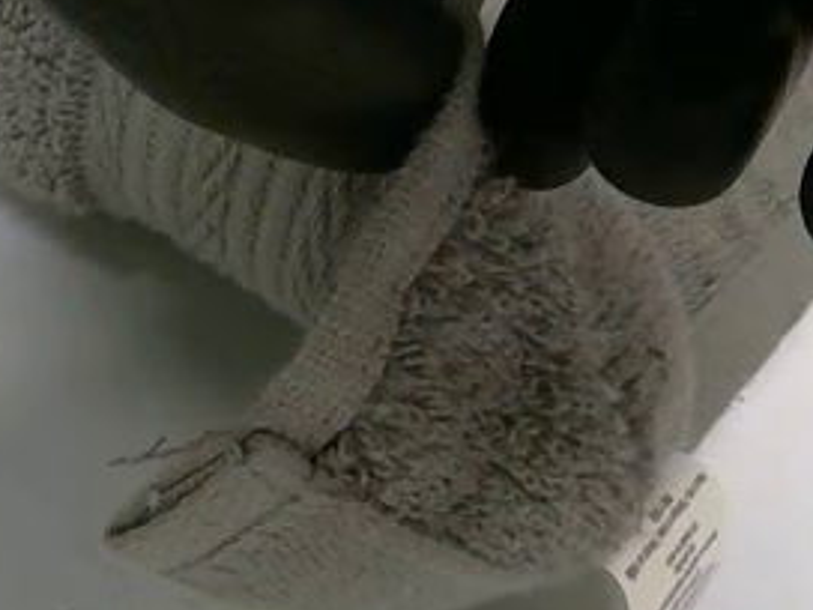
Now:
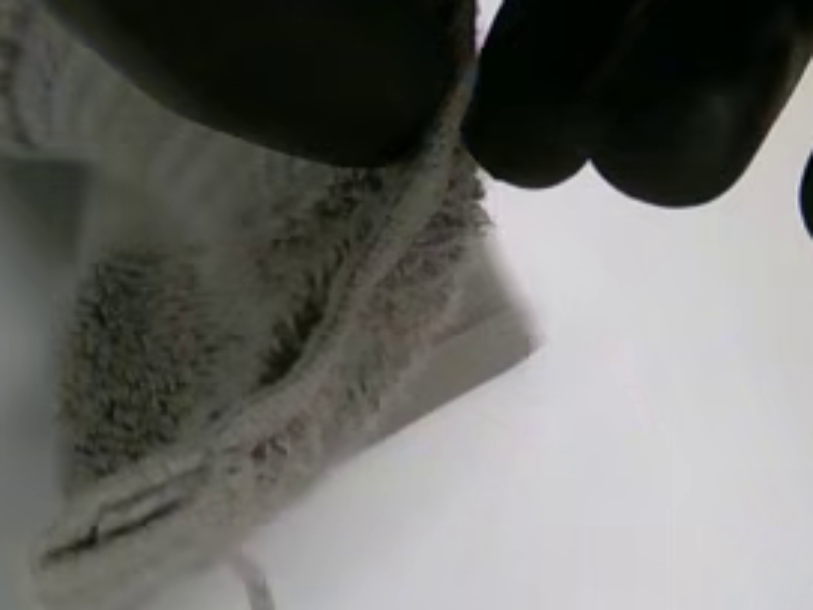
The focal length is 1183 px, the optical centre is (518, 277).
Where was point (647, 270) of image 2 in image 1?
out of view
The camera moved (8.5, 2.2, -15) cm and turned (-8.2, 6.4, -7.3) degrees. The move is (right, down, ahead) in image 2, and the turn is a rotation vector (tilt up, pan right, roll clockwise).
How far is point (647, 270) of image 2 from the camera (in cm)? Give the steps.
Same point in image 1: out of view, so can't triangulate
Estimated depth ≈ 52.3 cm
